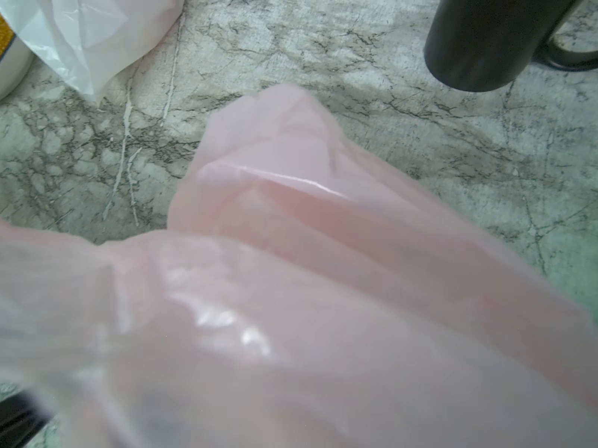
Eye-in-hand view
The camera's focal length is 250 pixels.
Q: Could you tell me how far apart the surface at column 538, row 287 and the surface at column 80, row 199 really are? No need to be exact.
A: 16 inches
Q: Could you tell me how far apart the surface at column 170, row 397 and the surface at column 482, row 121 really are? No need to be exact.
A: 11 inches
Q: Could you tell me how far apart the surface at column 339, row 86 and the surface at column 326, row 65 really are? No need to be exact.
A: 1 inch
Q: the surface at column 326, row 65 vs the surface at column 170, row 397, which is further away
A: the surface at column 326, row 65
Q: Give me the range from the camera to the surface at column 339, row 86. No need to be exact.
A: 10 inches
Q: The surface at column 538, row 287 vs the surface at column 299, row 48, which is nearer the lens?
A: the surface at column 538, row 287
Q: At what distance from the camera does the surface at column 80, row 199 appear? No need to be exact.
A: 10 inches
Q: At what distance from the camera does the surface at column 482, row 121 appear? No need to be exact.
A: 8 inches
